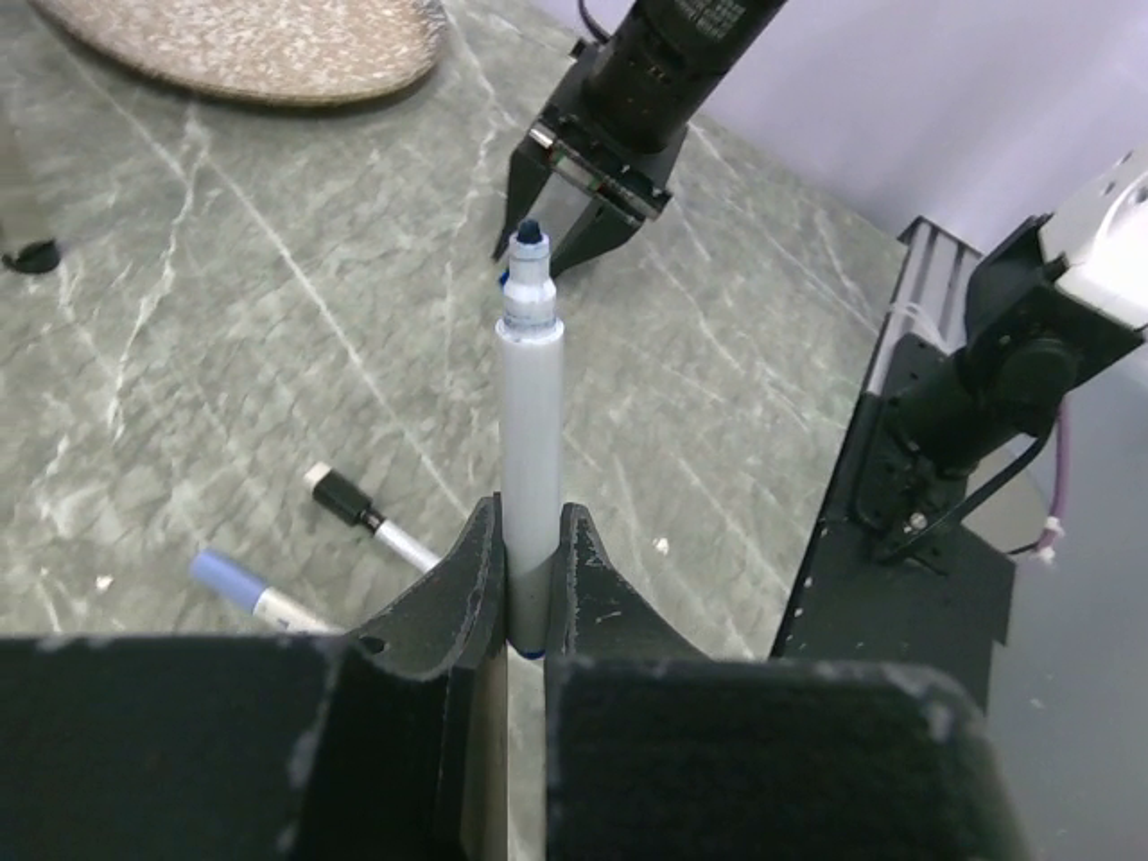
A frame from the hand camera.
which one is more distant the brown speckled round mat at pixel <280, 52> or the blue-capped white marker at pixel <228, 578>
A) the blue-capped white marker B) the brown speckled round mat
B
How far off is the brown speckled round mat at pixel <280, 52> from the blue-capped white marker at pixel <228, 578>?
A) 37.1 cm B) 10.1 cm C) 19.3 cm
A
